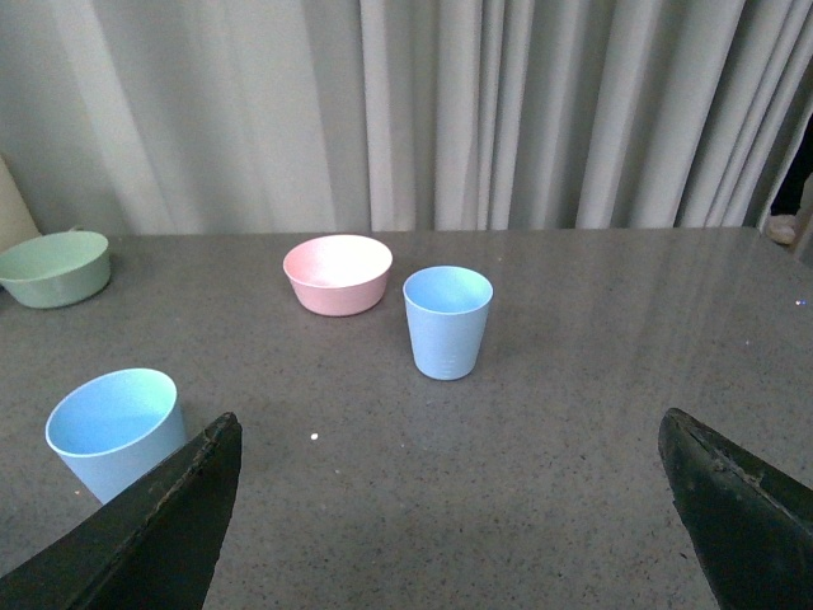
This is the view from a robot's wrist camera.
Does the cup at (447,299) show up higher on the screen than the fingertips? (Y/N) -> Y.
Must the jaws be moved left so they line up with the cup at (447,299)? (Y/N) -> N
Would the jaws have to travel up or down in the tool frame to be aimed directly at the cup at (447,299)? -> Down.
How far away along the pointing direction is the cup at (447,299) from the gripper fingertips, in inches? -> About 13.4 inches.
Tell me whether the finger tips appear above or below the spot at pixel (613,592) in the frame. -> Above.
